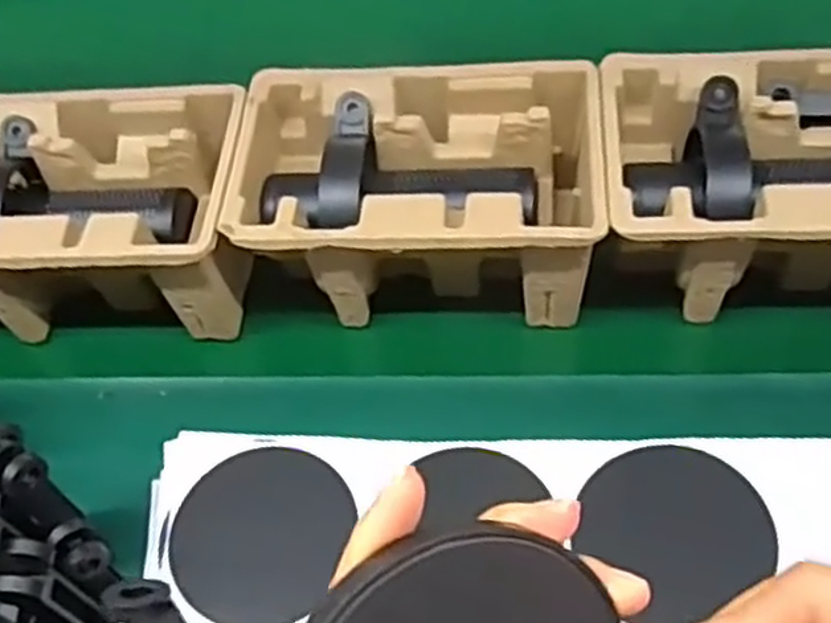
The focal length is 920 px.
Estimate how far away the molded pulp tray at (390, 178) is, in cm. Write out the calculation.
Edges: (225, 195), (606, 195)
Actual span: about 24.8 cm
Span in the image = 606 - 225 = 381 px
Depth = focal length * actual span / span in the image = 920 * 24.8 / 381 = 59.9 cm
